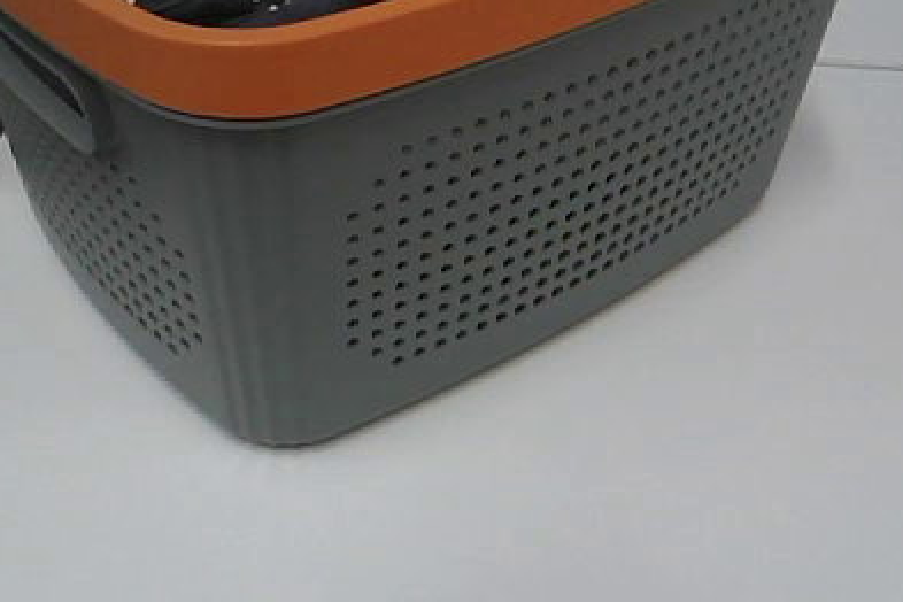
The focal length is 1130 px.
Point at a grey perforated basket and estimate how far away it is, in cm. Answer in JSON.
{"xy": [485, 194], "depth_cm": 41.9}
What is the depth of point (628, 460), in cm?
47.8
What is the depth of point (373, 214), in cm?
39.0
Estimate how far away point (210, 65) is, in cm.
31.9
